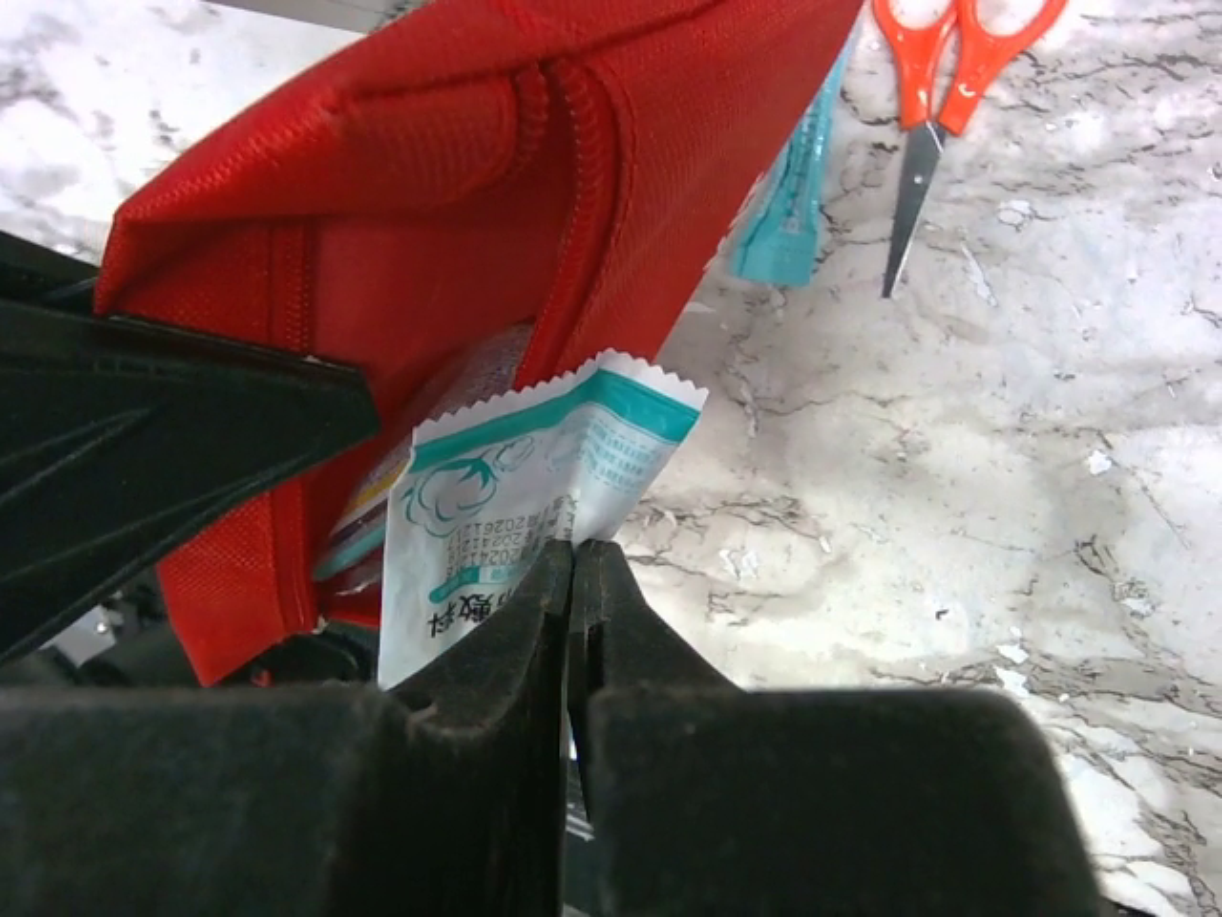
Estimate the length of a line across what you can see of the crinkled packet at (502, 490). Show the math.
Actual span ≈ 6.4 cm
Endpoints: (384, 572), (670, 375)
Span in the image = √((670 − 384)² + (572 − 375)²) = 347 px
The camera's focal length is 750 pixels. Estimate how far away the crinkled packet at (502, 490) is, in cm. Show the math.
Distance from the camera = focal length × actual span ÷ span in the image = 750 × 6.4 ÷ 347 = 13.8 cm
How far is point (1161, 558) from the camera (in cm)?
21.1
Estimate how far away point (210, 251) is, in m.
0.106
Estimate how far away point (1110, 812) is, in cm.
24.2
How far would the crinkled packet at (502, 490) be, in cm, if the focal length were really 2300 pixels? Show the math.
Distance from the camera = focal length × actual span ÷ span in the image = 2300 × 6.4 ÷ 347 = 42.4 cm
